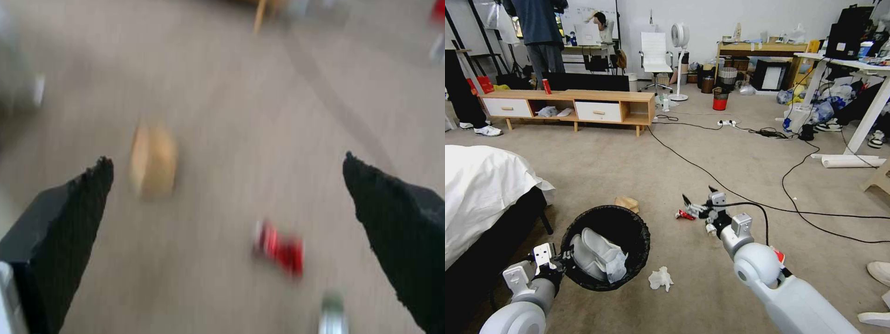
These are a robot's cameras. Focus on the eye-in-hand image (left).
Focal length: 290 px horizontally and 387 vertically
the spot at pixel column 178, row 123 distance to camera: 81.5 centimetres.
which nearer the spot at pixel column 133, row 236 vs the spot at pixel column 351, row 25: The spot at pixel column 133, row 236.
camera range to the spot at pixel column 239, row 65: 104.0 centimetres.
